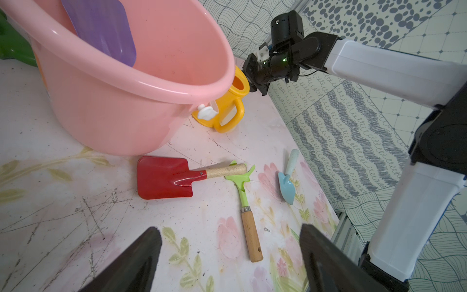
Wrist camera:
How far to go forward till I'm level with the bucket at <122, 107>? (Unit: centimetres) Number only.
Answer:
8.3
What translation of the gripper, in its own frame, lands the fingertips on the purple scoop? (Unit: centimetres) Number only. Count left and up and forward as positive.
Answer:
(16.9, 12.4, 19.3)
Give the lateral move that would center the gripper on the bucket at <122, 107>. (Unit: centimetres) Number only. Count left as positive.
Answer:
9.8
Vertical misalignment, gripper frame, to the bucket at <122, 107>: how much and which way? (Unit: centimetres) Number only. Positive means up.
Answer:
4.7
